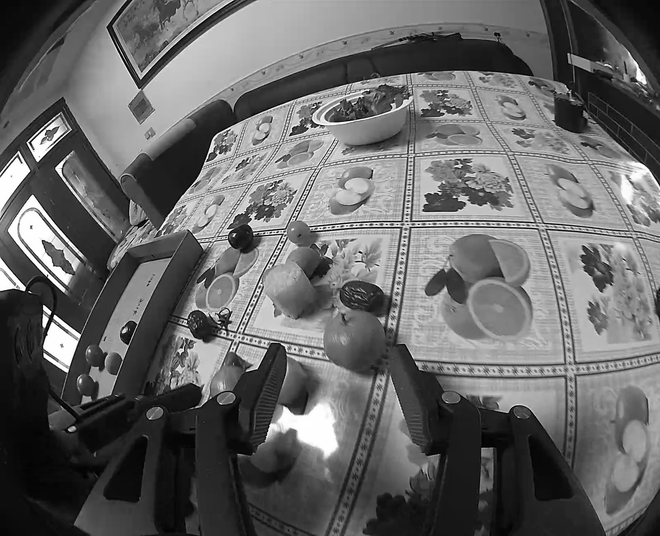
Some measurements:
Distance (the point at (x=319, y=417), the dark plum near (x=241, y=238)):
8 inches
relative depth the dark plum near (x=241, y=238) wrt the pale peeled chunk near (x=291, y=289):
3 inches
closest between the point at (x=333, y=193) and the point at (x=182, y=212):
the point at (x=333, y=193)
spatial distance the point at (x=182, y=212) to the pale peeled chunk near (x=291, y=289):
15 inches
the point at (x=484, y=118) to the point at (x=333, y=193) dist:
11 inches
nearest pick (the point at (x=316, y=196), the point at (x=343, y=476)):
the point at (x=343, y=476)
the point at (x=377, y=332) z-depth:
5 inches
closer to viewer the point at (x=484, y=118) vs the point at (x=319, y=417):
the point at (x=319, y=417)
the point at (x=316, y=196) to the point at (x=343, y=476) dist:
11 inches
